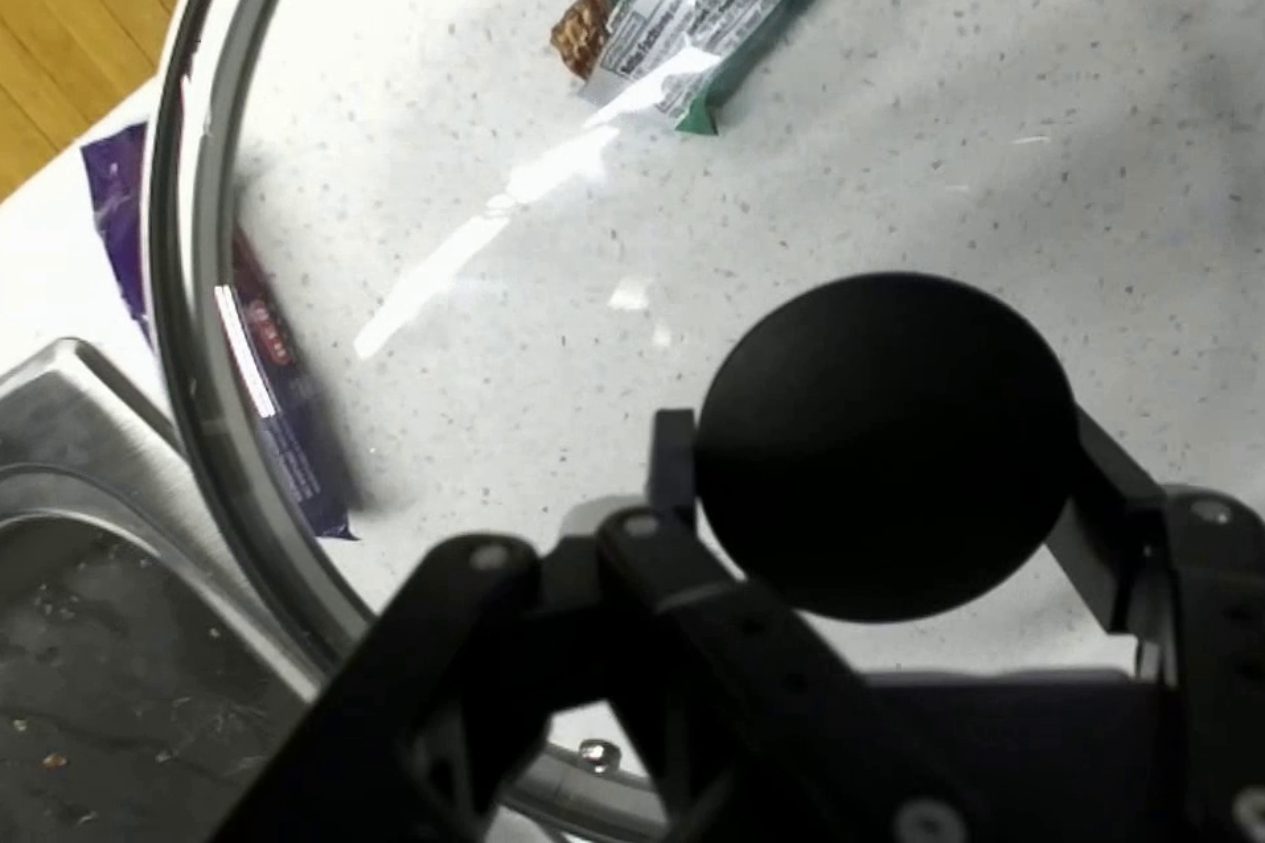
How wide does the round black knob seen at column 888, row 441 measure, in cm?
5.7cm
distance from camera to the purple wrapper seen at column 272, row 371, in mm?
308mm
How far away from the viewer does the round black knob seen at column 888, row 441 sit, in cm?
14.4cm
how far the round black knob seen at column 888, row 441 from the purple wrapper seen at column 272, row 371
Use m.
0.231m
